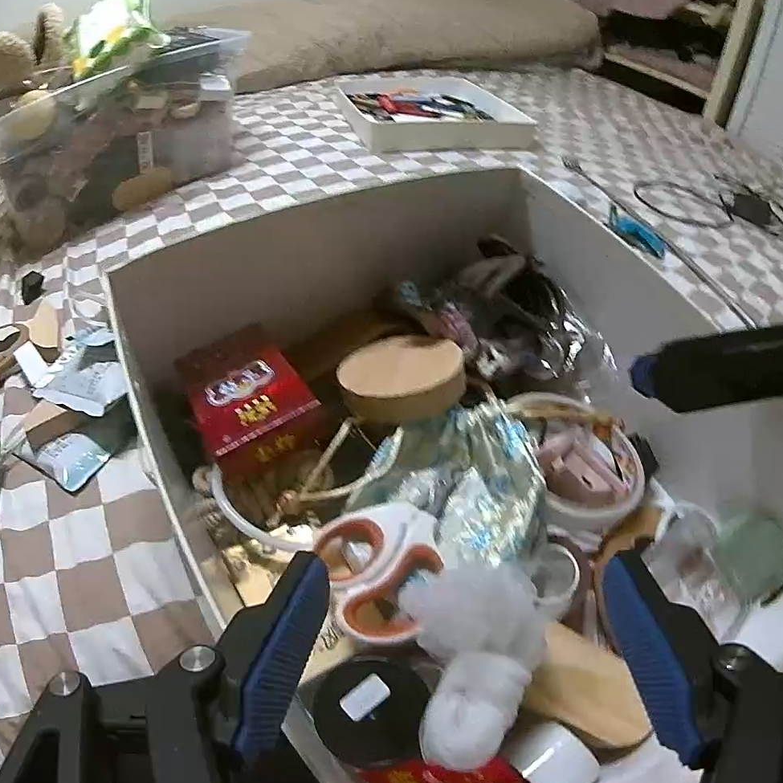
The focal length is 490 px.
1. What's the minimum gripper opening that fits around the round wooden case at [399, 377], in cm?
around 6.4 centimeters
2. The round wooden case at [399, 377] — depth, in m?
around 0.247 meters
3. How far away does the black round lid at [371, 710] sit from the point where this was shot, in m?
around 0.172 meters
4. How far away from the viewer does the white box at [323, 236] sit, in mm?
around 250 millimeters
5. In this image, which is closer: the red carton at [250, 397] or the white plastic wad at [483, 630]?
the white plastic wad
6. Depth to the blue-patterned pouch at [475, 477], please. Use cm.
around 24.6 centimeters
